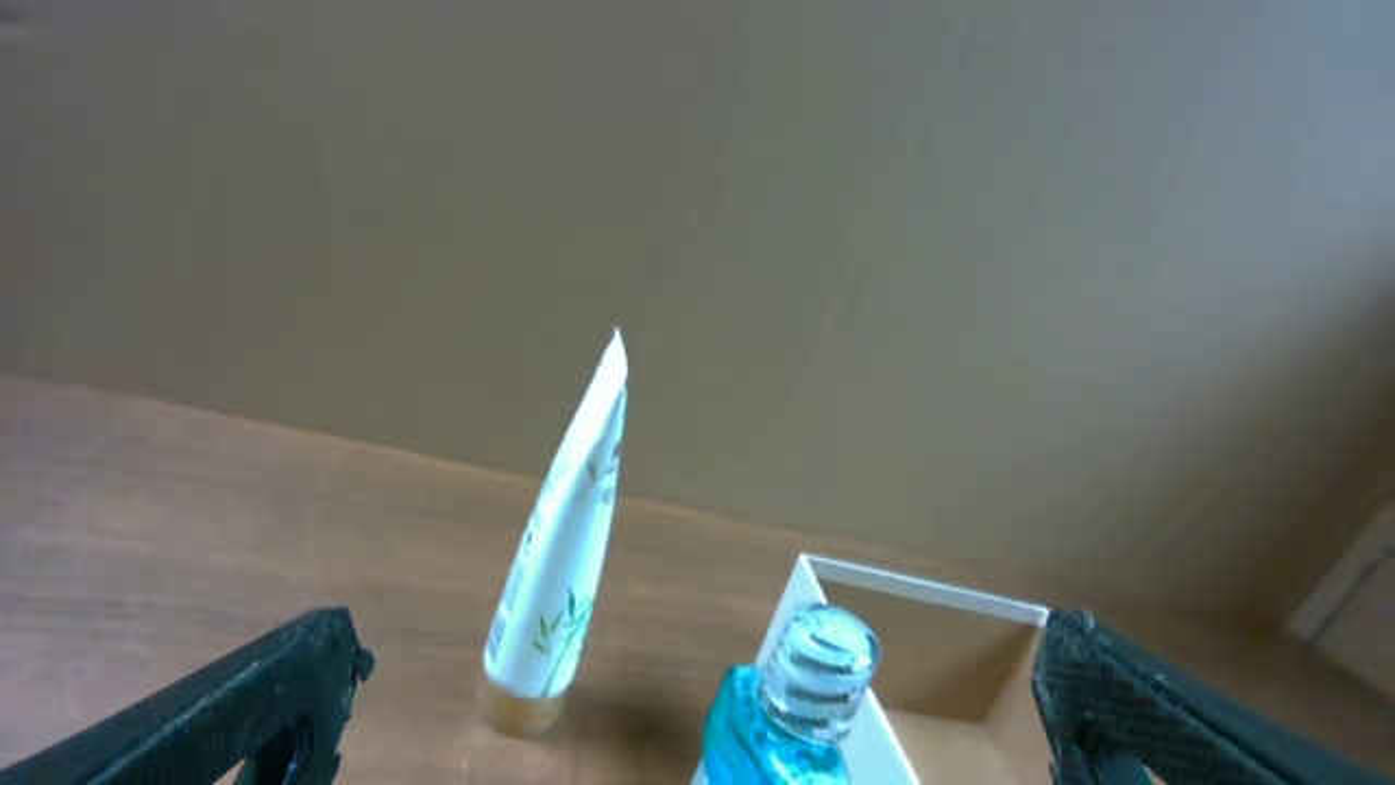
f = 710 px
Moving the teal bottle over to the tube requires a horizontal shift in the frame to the left.
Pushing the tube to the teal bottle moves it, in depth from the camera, closer
